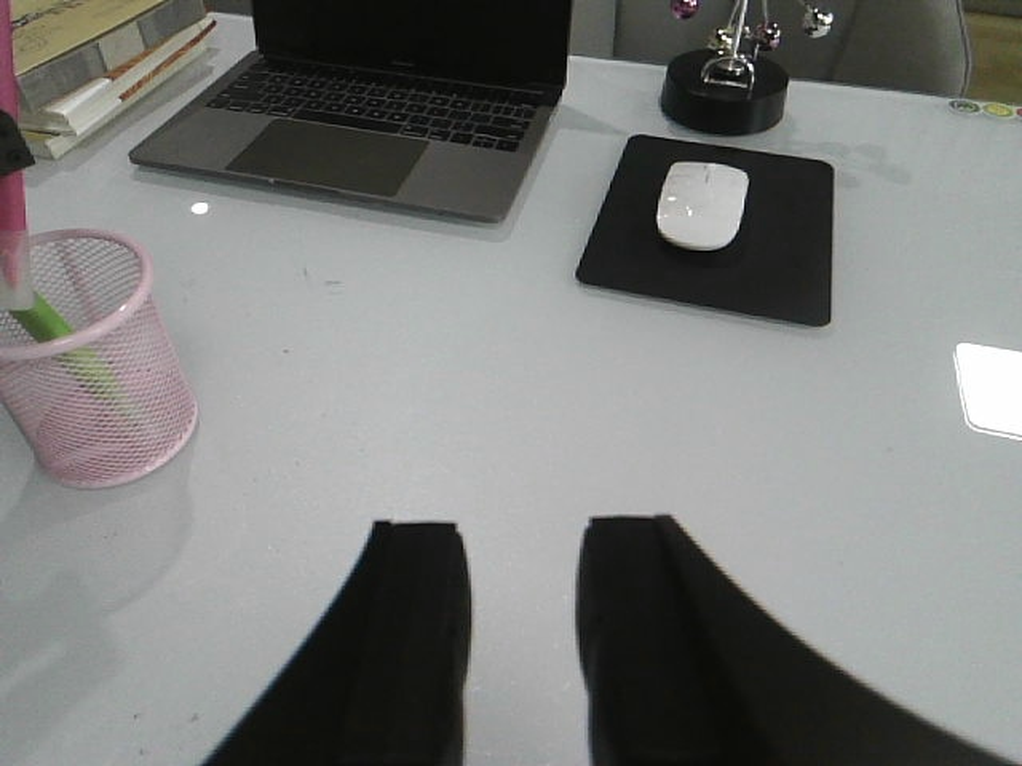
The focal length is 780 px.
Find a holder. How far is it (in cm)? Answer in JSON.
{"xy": [95, 359], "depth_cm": 35.0}
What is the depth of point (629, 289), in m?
0.516
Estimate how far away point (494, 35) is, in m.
0.692
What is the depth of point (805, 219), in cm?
57.6
